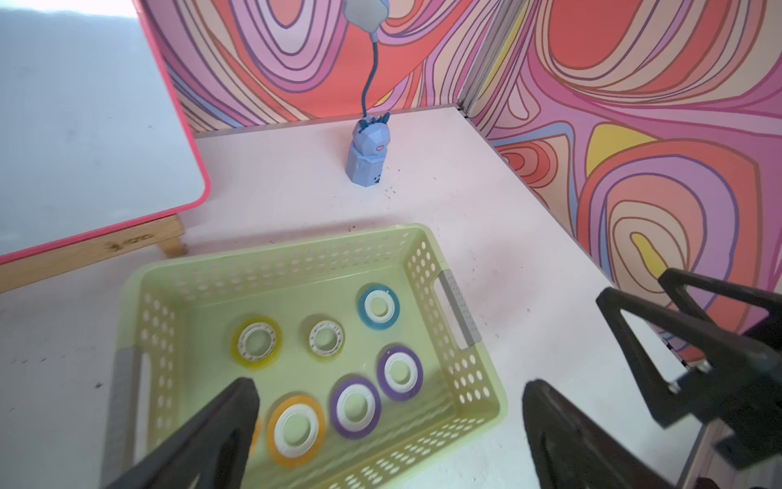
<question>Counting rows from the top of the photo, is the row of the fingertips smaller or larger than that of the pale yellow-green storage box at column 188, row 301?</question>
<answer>Larger.</answer>
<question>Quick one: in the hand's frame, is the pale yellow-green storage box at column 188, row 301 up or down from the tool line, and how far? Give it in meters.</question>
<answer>0.092 m down.</answer>
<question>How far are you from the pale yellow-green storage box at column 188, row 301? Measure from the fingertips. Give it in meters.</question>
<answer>0.283 m.</answer>
